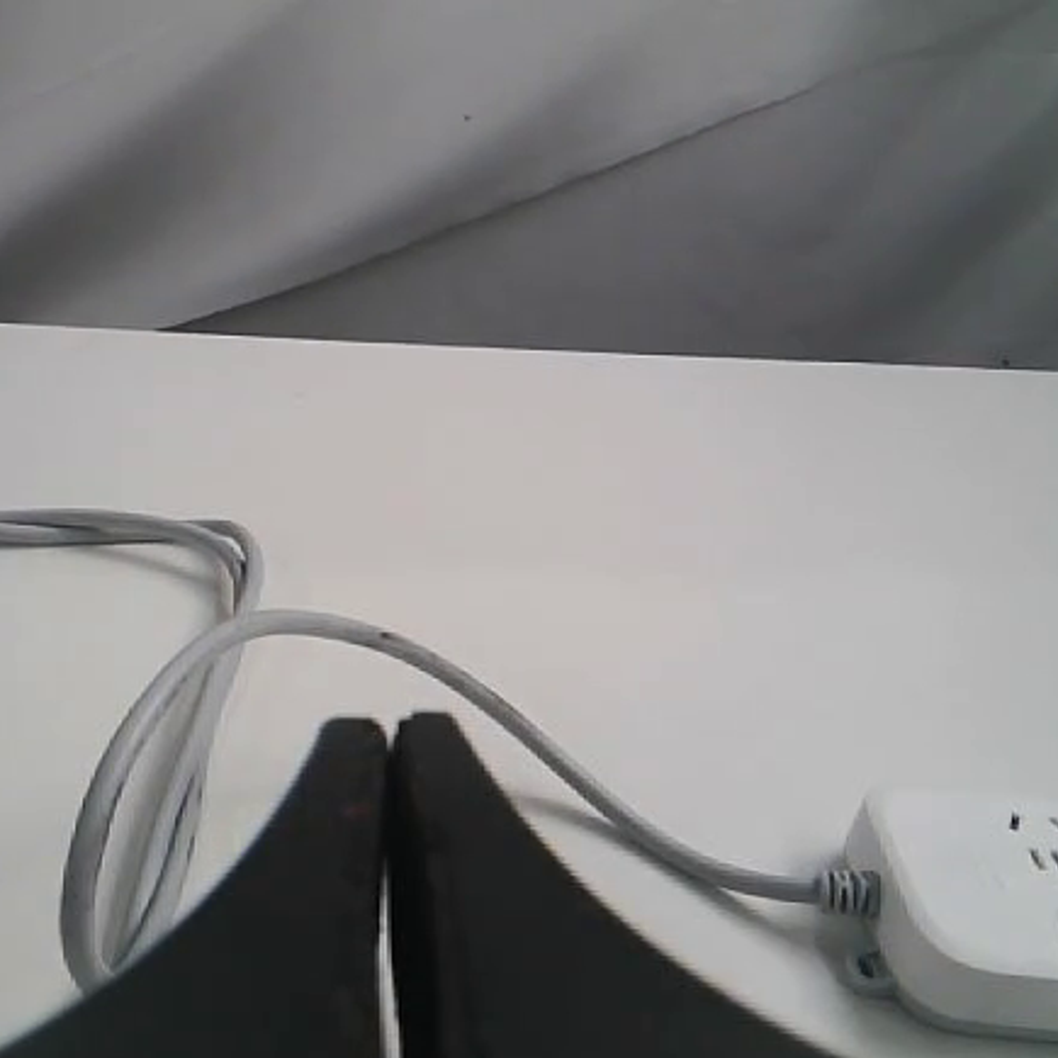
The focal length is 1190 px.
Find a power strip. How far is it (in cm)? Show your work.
Position in the image: (1015, 925)
Opposite edges: (1000, 1032), (1014, 796)
Size in pixels = √((1014 − 1000)² + (1032 − 796)²) = 236 px
Actual size ≈ 6.4 cm
Depth = focal length × actual size / size in pixels = 1190 × 6.4 / 236 = 32.3 cm
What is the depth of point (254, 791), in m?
0.380
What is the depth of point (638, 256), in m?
1.026
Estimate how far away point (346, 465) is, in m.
0.572
